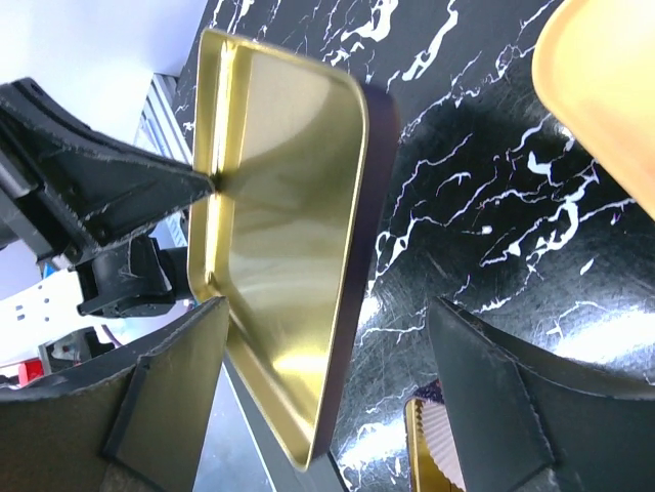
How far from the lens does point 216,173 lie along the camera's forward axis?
26.5 centimetres

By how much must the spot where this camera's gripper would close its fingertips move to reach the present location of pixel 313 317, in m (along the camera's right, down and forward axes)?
(-0.007, 0.012, 0.039)

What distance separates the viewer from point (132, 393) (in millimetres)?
77

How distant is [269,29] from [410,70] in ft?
0.588

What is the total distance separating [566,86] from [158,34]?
0.523 meters

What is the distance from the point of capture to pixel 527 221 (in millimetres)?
235

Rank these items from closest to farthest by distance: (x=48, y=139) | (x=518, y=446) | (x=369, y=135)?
1. (x=518, y=446)
2. (x=369, y=135)
3. (x=48, y=139)

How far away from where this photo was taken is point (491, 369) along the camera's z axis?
0.089 meters

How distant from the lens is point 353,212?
0.392ft

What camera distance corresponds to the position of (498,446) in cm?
8.6

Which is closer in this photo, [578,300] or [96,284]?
[578,300]

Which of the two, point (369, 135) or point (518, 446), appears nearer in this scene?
point (518, 446)

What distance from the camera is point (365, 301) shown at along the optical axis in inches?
13.16

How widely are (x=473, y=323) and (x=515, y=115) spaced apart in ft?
0.567

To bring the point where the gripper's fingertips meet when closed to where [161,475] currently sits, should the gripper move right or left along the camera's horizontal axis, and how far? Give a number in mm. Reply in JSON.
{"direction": "left", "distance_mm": 37}

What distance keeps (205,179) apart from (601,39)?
231 millimetres

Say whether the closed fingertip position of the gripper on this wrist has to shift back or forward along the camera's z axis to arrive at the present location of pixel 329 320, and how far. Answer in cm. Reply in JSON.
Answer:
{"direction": "forward", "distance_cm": 2.8}

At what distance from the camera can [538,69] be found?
210mm

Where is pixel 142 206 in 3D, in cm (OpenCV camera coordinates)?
(-11.8, -2.7, 25.0)

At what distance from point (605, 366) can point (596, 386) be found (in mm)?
188

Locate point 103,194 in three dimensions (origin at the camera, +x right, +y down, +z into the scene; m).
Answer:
(-0.136, -0.034, 0.238)

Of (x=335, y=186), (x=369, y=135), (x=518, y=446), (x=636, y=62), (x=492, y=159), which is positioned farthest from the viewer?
(x=492, y=159)

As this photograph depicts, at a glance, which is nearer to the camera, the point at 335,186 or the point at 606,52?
the point at 335,186

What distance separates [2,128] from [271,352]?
0.180 metres

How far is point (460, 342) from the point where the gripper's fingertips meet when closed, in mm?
54

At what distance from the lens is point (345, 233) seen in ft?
0.518

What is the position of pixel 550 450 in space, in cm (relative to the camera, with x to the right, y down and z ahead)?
(3.6, 3.3, 6.6)
